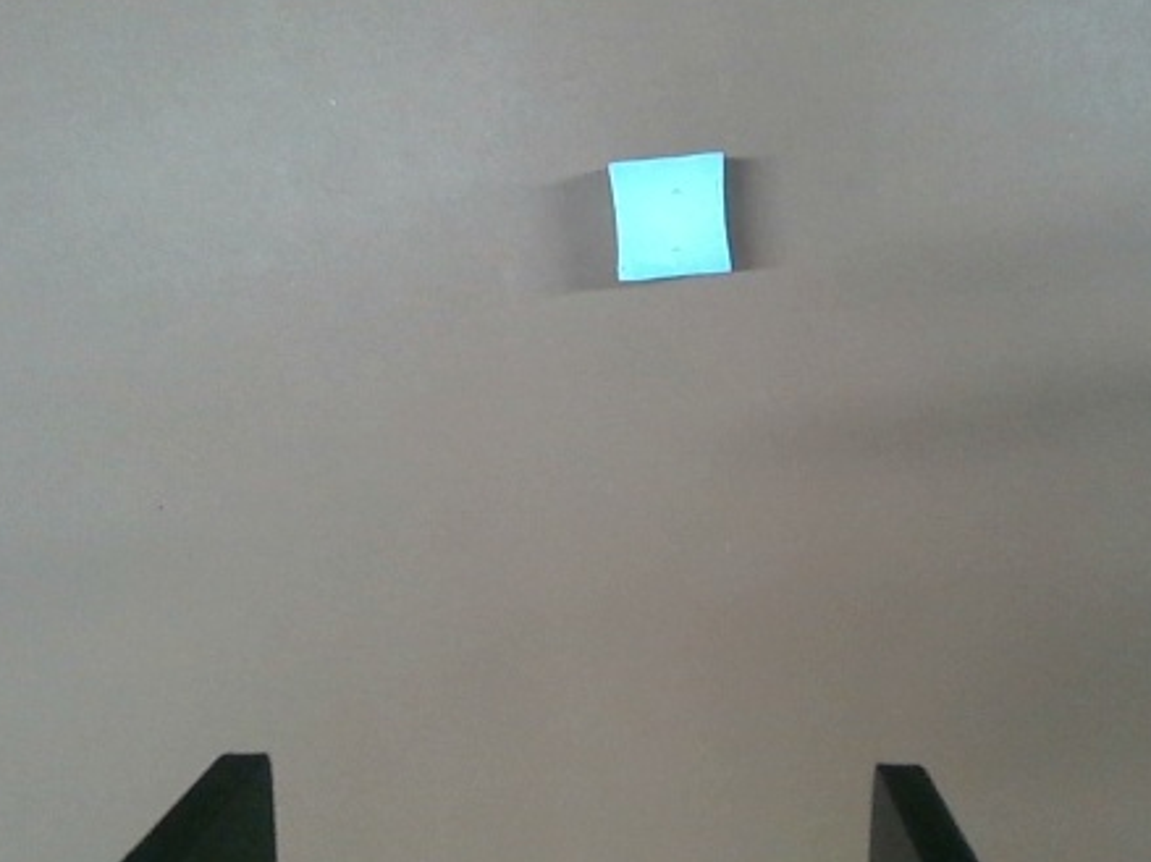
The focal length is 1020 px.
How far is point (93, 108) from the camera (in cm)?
57.4
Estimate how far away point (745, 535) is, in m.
0.625
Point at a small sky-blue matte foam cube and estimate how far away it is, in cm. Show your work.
Location: (667, 197)
Edges: (665, 159), (675, 276)
Apparent size = sqrt((675 - 665)**2 + (276 - 159)**2) = 117 px
Real size ~ 6.0 cm
Distance from the camera = focal length * real size / apparent size = 1020 * 6.0 / 117 = 52.3 cm
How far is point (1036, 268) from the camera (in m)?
0.584
